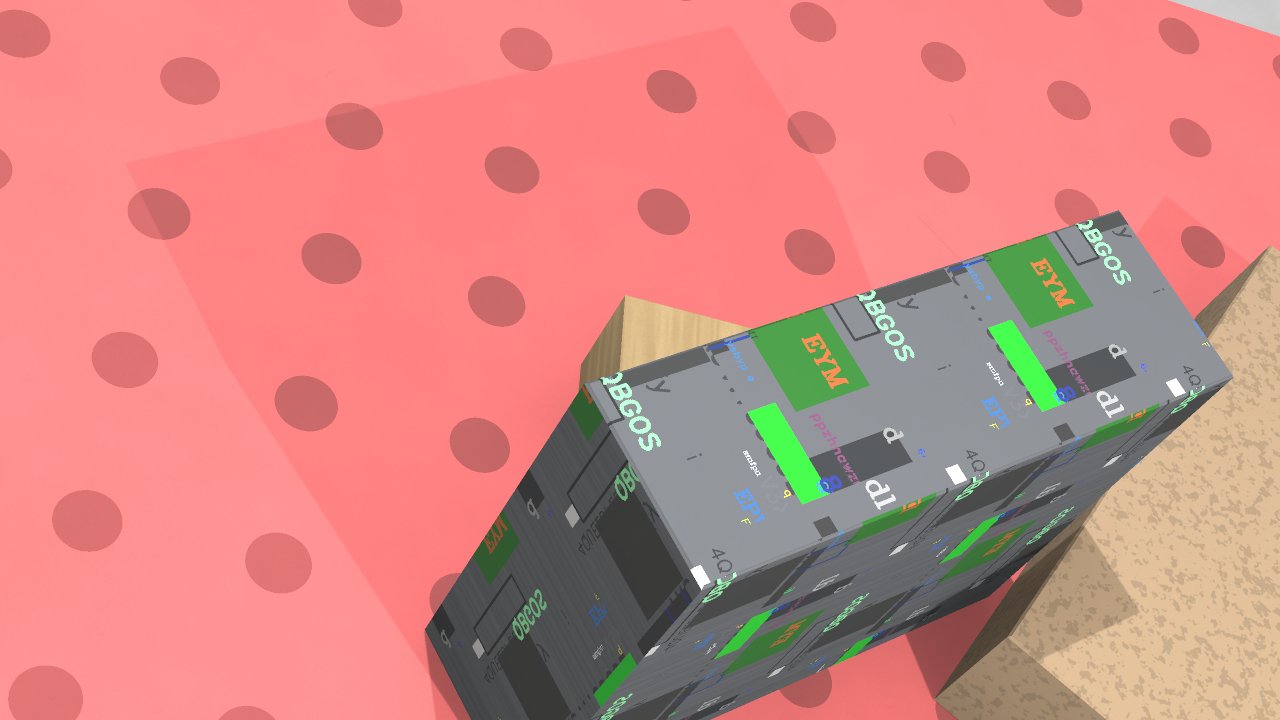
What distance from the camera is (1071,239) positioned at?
1.973 ft

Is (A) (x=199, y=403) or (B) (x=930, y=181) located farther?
(B) (x=930, y=181)

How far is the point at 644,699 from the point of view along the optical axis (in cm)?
57.3

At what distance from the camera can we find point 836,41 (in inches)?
32.48

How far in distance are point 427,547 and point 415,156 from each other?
147mm

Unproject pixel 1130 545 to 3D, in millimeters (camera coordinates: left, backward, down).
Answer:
(-156, -678, 59)

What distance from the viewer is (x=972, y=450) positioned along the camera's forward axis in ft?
1.799

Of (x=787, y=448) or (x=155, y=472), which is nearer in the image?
(x=787, y=448)

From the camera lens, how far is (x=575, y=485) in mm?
534

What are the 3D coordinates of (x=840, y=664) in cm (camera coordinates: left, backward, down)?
(-6.3, -67.6, 9.6)

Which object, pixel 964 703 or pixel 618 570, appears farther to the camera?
pixel 964 703

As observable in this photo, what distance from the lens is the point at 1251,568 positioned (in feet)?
2.267

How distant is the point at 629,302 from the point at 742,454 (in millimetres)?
153

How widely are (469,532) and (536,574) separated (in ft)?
0.308

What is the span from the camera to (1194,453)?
0.709m

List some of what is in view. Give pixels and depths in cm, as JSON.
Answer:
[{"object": "box", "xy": [820, 482], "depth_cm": 52.6}]

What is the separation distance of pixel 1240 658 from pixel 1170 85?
29.8 cm

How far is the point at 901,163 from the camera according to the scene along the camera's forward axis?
2.634 feet
